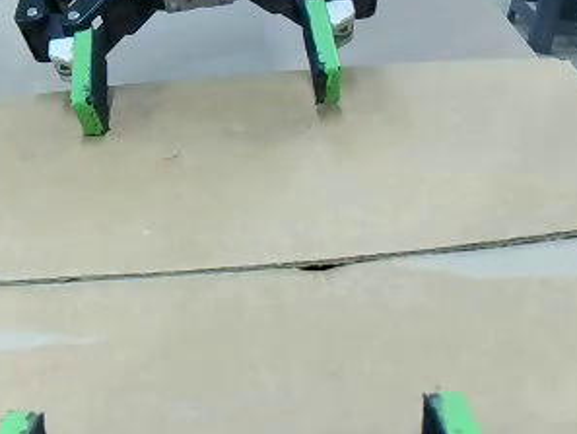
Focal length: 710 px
The scene depth at the point at (255, 368) is 17.8 cm.
The z-distance from the camera to the point at (502, 267) is 20.5 cm.
The scene depth at the point at (236, 423) is 16.5 cm.
From the lens, the point at (296, 156) is about 25.2 cm away.
